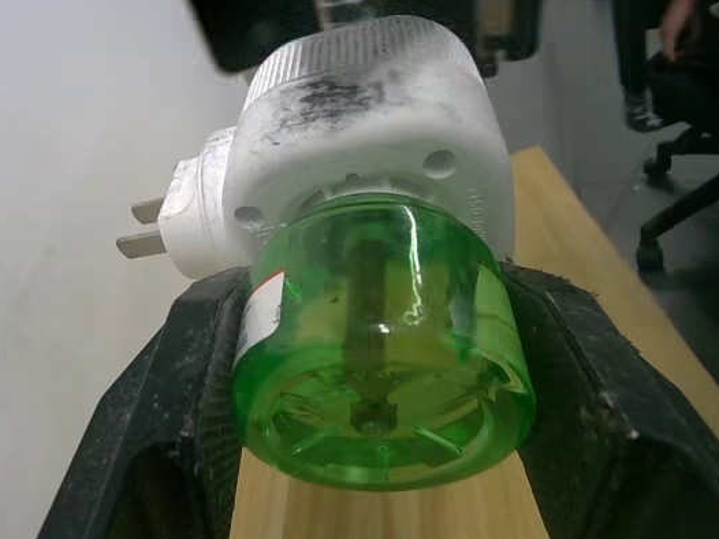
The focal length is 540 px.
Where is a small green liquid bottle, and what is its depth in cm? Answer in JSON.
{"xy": [380, 372], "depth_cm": 6.6}
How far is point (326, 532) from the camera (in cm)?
28.6
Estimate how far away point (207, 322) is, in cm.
7.2
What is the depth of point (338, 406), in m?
0.073
